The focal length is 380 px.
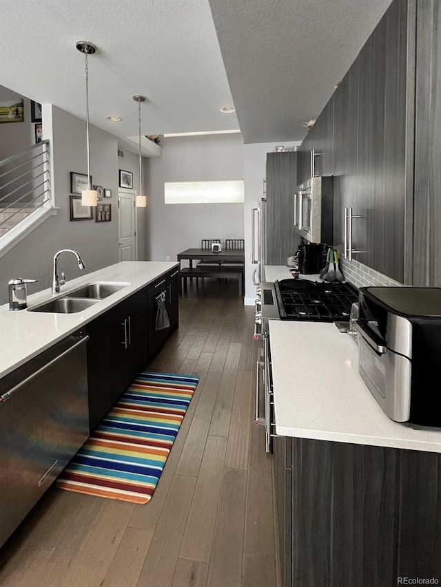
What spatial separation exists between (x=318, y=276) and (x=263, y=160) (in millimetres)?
2669

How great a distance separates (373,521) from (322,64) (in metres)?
2.59

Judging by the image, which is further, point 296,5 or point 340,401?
point 296,5

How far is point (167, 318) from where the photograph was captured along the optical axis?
149 inches

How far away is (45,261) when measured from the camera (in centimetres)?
459

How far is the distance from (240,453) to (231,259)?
4993 millimetres

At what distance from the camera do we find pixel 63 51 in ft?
10.1

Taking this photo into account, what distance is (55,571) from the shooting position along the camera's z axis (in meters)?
1.46

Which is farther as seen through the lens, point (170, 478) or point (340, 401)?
point (170, 478)

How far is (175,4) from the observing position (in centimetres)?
241

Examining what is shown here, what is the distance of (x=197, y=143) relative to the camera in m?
8.34

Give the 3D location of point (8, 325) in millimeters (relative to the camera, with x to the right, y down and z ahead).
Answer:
(-1130, 173, 2023)

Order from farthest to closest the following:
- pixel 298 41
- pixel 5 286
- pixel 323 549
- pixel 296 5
pixel 5 286 → pixel 298 41 → pixel 296 5 → pixel 323 549

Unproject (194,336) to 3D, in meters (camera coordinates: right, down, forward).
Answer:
(-0.31, 0.51, 4.48)

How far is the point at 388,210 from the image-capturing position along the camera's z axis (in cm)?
126

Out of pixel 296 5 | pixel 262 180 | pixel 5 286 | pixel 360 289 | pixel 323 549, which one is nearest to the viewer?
pixel 323 549

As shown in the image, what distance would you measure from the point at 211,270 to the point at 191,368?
12.1ft

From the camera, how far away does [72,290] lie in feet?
9.59

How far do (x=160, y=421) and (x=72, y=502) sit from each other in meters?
0.80

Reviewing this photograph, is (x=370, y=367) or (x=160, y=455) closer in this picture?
(x=370, y=367)

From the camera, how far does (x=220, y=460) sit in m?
2.17

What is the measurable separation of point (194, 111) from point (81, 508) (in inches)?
171

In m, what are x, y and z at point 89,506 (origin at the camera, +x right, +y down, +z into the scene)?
(-0.63, 1.02, 1.81)
